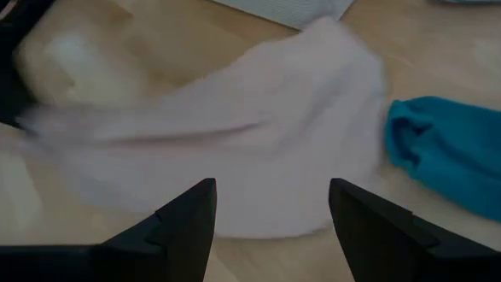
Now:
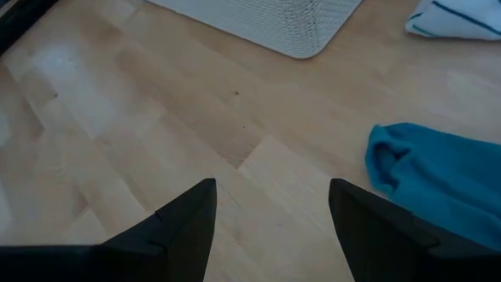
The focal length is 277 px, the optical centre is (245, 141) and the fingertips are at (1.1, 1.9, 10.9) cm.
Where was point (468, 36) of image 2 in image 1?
out of view
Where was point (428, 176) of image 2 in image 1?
[450, 151]
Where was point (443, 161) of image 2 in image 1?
[467, 135]
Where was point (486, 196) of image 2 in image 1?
out of view
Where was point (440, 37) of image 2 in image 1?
[468, 2]
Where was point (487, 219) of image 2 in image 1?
out of view
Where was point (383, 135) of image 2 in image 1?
[403, 110]
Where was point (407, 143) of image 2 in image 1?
[429, 117]
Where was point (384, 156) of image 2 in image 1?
[404, 132]
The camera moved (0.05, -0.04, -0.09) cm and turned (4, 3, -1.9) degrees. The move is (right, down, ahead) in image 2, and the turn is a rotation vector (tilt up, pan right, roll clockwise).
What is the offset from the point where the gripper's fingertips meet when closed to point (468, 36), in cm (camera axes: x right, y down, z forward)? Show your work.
Same point in image 1: out of view, so can't triangulate
Depth ~ 22.7 cm
Right of the camera ~ 18.5 cm
Down from the camera ~ -8.7 cm
Offset = (right, down, depth) - fingertips = (18.5, -8.7, 22.7) - (1.1, 1.9, 10.9) = (17.4, -10.6, 11.8) cm
If I closed now, would that point be between the fingertips? no
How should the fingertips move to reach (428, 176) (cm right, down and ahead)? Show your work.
Same point in image 1: (450, 151)
Lens distortion: small
Corrected for the turn = (450, 151) rotated by (-4, -3, 1.9) degrees = (429, 176)
Disparity in x = 429 - 428 = 1 px, too small to triangulate
Depth ~ 18.9 cm
Right of the camera = (x - centre x) * depth / focal length = (428 - 245) * 18.9 / 277 = 12.5 cm
Down from the camera = (y - centre y) * depth / focal length = (176 - 141) * 18.9 / 277 = 2.4 cm
Offset = (right, down, depth) - fingertips = (12.5, 2.4, 18.9) - (1.1, 1.9, 10.9) = (11.4, 0.5, 8.0) cm
If I closed now, would that point be between the fingertips? no
